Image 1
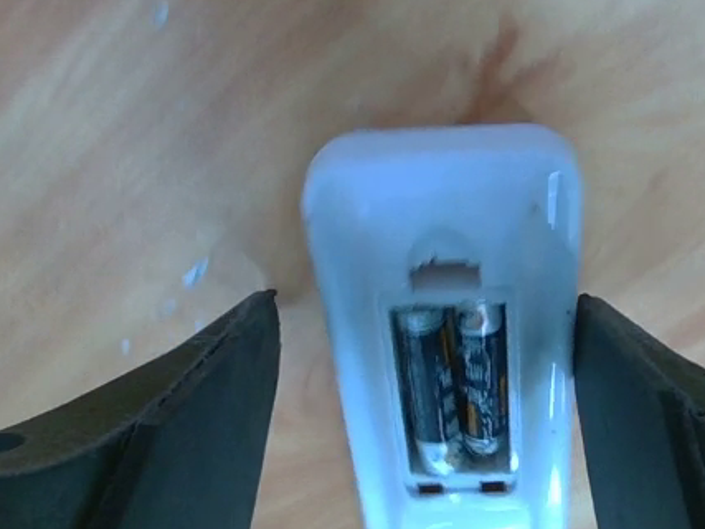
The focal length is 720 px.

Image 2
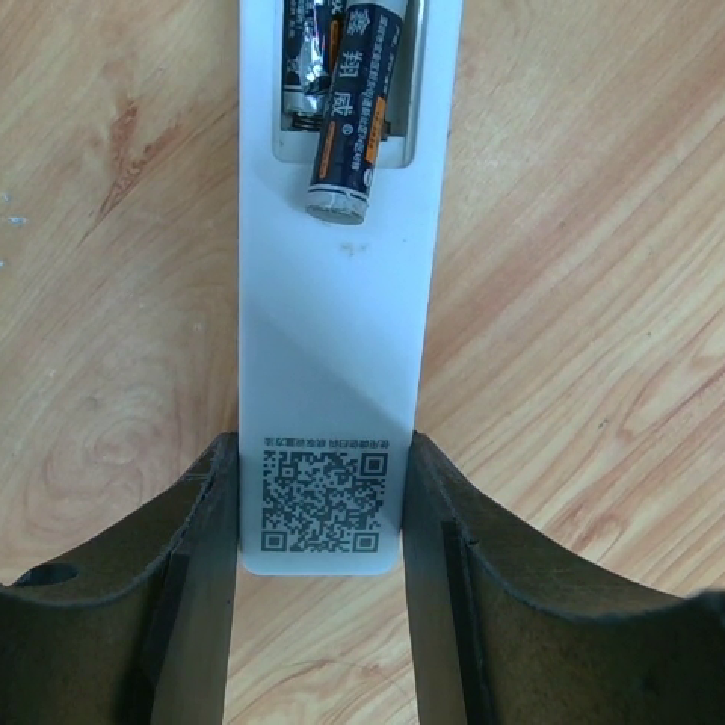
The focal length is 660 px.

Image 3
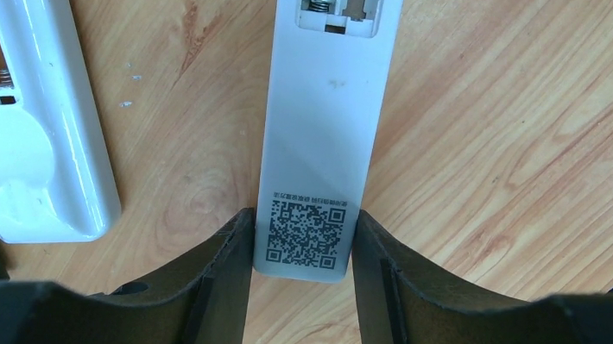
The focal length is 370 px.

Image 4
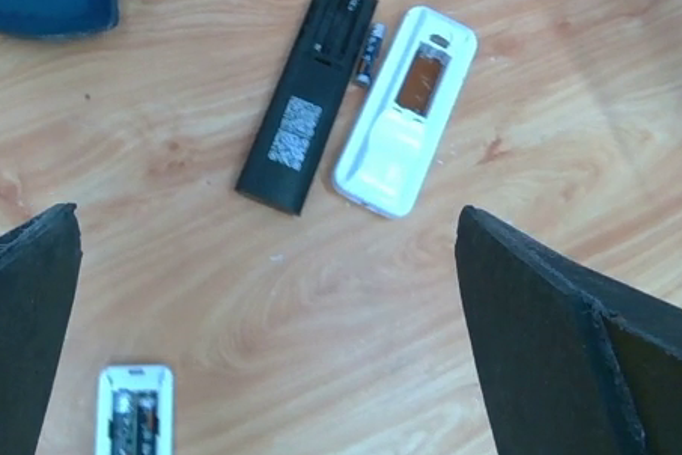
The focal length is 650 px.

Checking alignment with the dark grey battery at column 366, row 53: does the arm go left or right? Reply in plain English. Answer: That's right.
